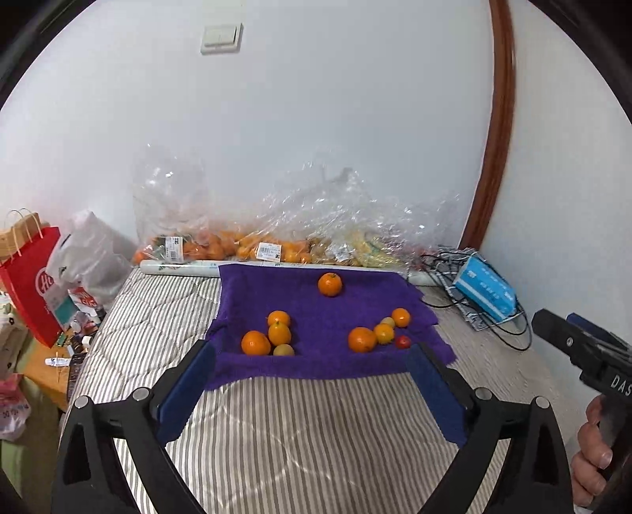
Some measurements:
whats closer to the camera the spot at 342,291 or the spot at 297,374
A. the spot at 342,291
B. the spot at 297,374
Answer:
B
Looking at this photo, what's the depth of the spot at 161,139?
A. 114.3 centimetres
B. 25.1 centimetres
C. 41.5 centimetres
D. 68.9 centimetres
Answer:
C
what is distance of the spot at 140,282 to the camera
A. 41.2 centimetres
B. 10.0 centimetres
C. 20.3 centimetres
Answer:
A
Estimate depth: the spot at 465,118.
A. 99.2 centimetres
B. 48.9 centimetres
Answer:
B
